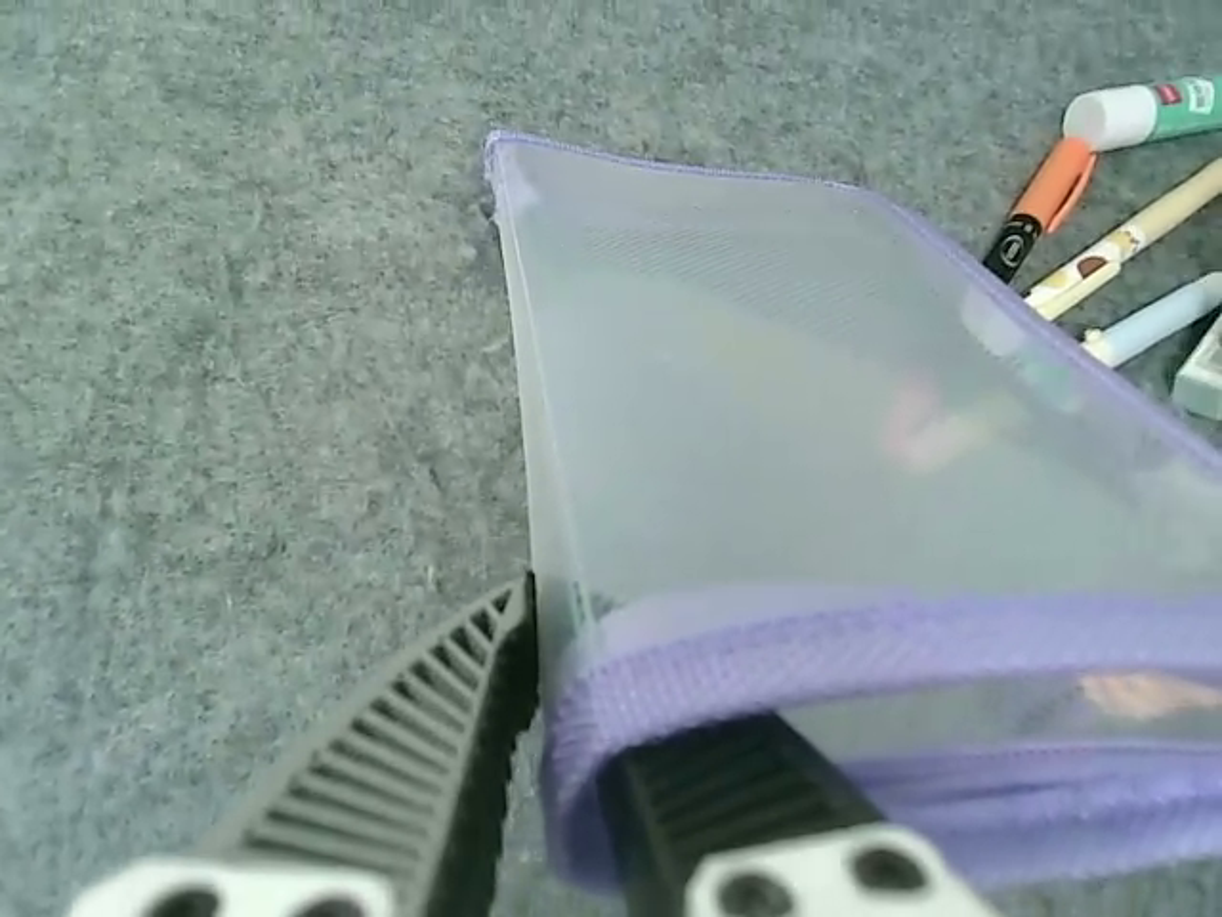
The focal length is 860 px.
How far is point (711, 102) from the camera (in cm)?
28.9
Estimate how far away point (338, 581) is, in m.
0.231
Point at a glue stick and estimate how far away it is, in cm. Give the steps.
Pixel: (1127, 115)
Edges: (1138, 86), (1149, 140)
Size in pixels = √((1149 - 1138)² + (140 - 86)²) = 55 px
Real size ≈ 1.9 cm
Distance = focal length · real size / size in pixels = 860 · 1.9 / 55 = 29.7 cm
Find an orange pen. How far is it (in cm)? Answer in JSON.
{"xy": [1058, 182], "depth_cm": 29.1}
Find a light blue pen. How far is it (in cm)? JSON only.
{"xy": [1114, 344], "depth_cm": 28.0}
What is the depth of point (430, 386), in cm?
24.9
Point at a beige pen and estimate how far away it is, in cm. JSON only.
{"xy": [1096, 266], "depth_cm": 28.3}
